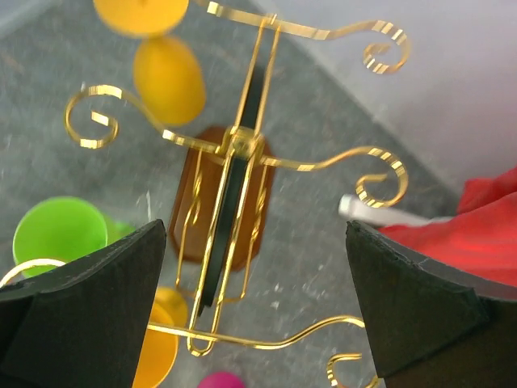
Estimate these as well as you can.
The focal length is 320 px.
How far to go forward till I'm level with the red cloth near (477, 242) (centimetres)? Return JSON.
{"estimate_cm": 4.6}
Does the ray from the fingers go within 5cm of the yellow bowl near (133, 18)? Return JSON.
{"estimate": false}
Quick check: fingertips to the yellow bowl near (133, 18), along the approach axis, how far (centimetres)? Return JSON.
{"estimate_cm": 18.6}
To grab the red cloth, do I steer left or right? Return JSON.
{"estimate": "right"}
